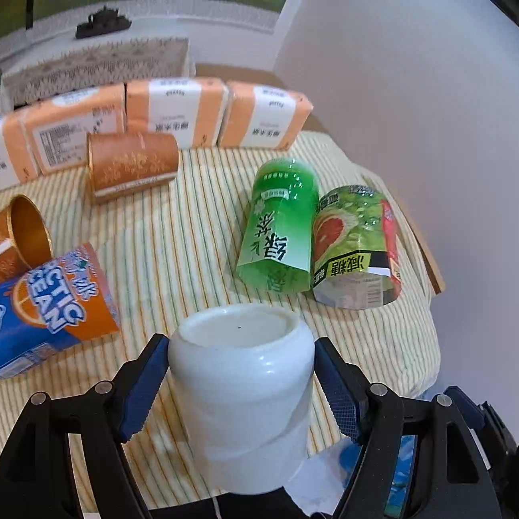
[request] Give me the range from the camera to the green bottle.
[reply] 172 millimetres
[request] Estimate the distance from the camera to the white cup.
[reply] 88 millimetres
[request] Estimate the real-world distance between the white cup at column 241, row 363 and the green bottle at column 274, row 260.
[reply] 97 millimetres
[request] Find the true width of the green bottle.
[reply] 54 millimetres
